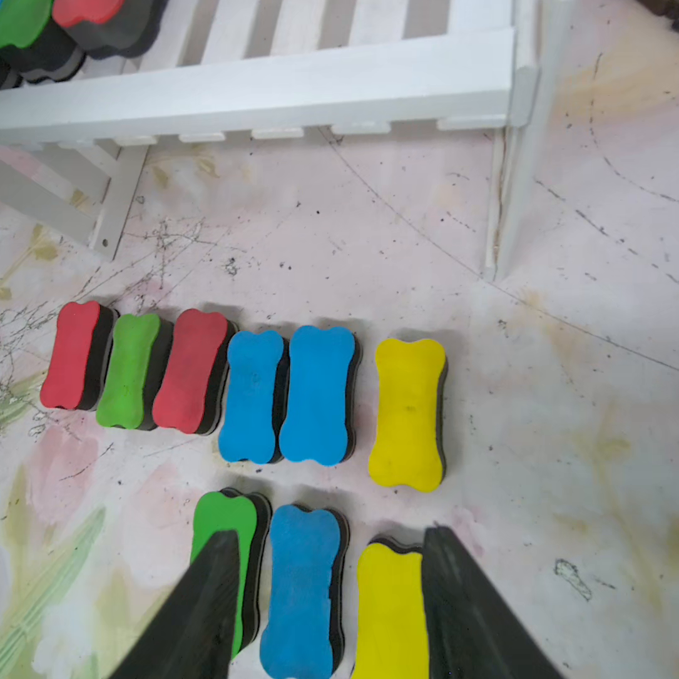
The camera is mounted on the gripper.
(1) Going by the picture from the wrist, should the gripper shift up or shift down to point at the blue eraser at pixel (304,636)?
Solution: down
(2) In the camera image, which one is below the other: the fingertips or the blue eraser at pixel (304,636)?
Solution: The blue eraser at pixel (304,636)
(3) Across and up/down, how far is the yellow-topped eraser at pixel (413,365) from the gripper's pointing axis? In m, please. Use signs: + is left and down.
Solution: -0.04, +0.03
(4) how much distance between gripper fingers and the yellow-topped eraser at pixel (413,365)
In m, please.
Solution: 0.14
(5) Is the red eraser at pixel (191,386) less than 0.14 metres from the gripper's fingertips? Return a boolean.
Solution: False
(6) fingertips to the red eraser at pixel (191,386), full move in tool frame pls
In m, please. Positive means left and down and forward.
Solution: +0.08, +0.07, +0.15
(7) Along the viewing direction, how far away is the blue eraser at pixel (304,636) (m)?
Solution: 0.20
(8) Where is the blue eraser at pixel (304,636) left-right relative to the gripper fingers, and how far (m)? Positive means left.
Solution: +0.01
